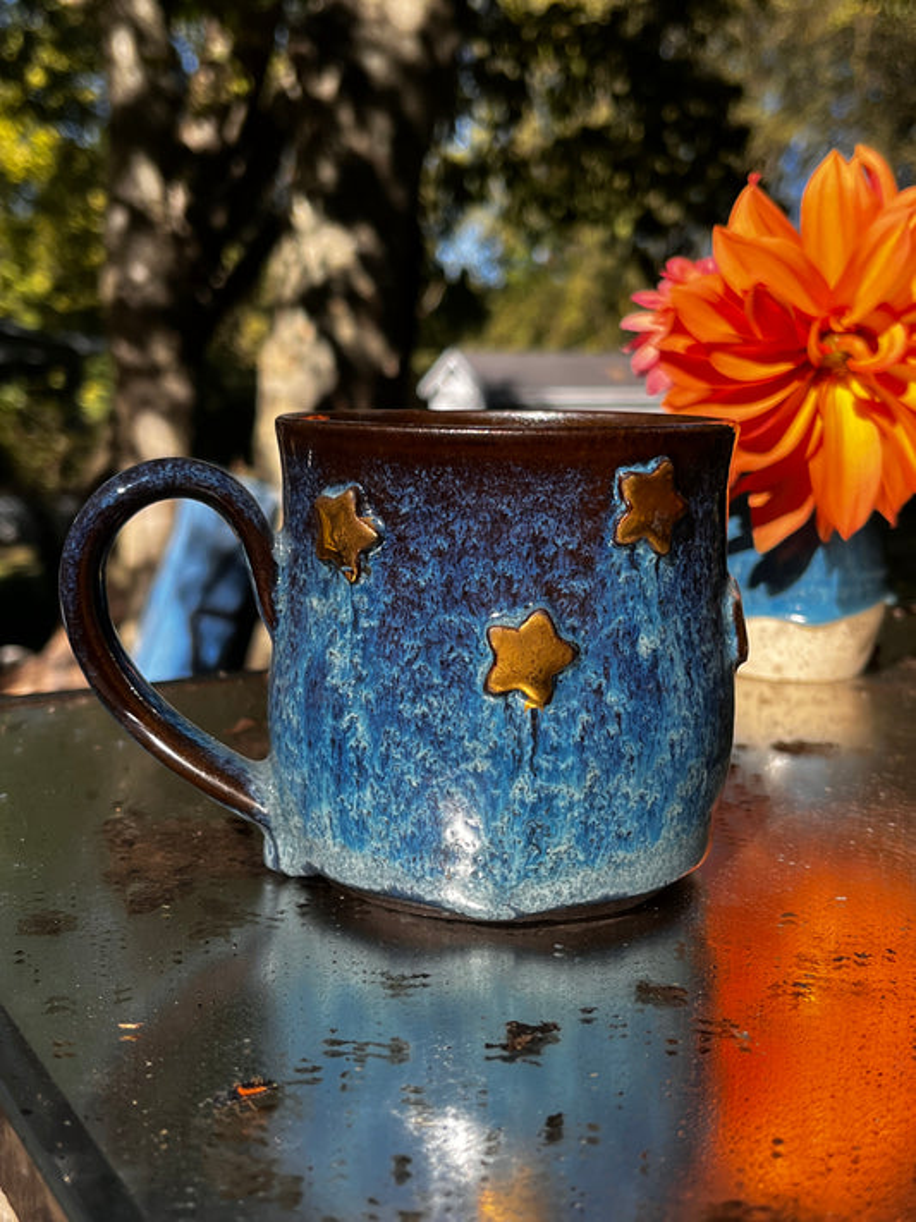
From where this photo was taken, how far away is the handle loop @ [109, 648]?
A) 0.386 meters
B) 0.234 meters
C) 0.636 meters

A

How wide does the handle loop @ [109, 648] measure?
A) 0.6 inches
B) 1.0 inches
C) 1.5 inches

C

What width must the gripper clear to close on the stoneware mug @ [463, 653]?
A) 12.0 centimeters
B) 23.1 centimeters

A

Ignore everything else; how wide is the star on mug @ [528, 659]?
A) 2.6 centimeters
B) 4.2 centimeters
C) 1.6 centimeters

C

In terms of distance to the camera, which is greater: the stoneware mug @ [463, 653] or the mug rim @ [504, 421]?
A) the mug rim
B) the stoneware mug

A

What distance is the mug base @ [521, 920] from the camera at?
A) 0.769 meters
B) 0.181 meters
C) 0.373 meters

C

